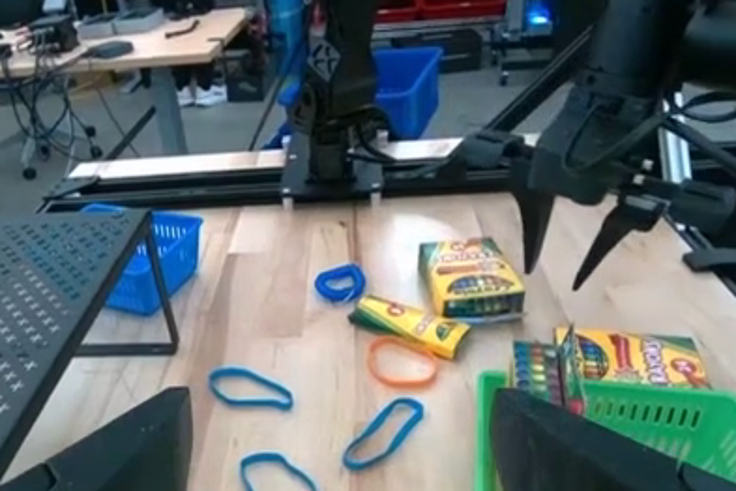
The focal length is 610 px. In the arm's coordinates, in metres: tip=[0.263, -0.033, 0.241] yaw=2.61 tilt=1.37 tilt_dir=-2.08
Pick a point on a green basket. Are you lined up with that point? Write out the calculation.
Green basket: at (691, 422)
Spot straight below the gripper: below the image
Gap right in the image ~ 0.220 m
Gap up in the image ~ 0.202 m
Image right, in the arm's axes = (cos(yaw), sin(yaw)) = (cos(2.61), sin(2.61)) = (-0.862, 0.507)
Image up, in the arm's axes = (-sin(yaw), cos(yaw)) = (-0.507, -0.862)
Move = gap right * image right + gap up * image up = 0.220 * (-0.862, 0.507) + 0.202 * (-0.507, -0.862) = (-0.292, -0.063) m
New position = tip + move = (0.263, -0.033) + (-0.292, -0.063) = (-0.029, -0.096) m
Distance to move = sqrt((-0.292)**2 + (-0.063)**2) = 0.299 m
Lined up (within 0.02 m)? 0.299 >= 0.02, so no
